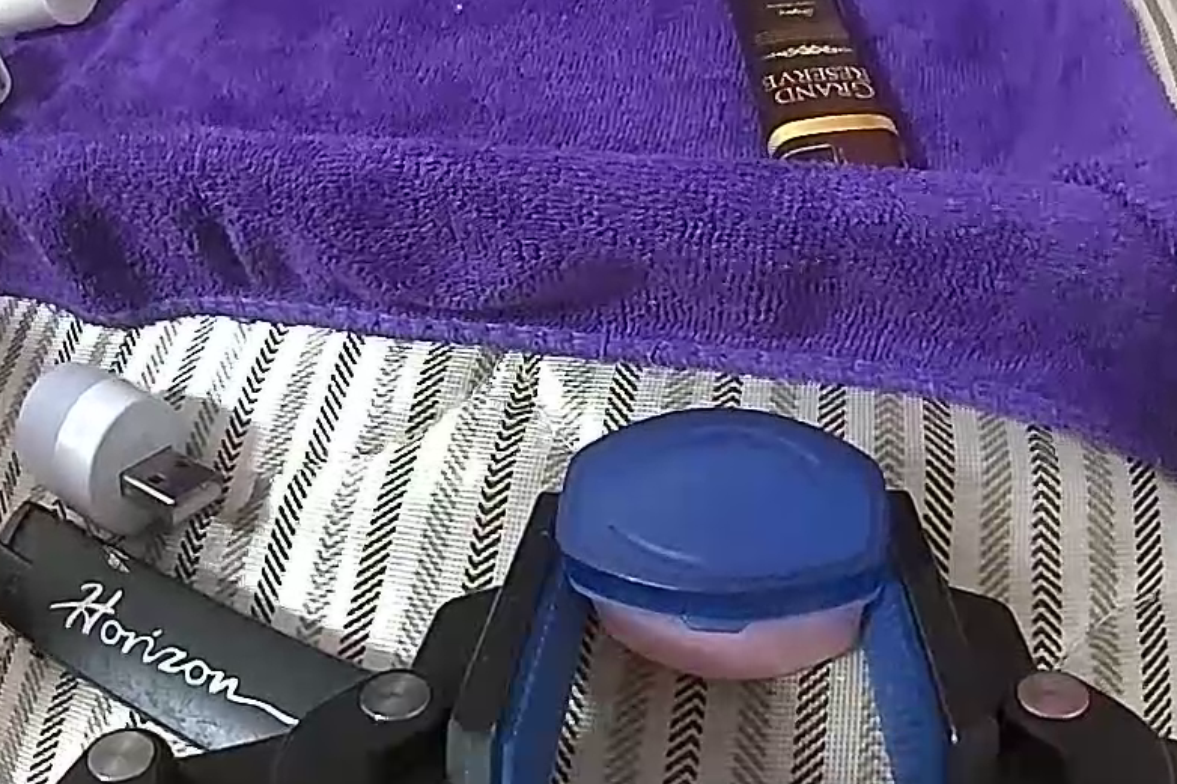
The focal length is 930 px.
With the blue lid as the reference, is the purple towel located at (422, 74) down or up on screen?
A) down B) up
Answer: B
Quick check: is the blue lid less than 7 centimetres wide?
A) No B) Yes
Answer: B
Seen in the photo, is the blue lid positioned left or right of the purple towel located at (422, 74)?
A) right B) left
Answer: A
